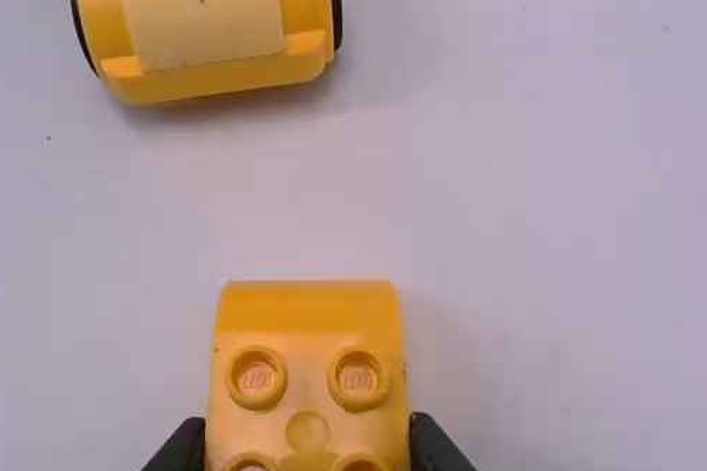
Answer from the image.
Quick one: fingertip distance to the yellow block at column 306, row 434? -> 0.5 in
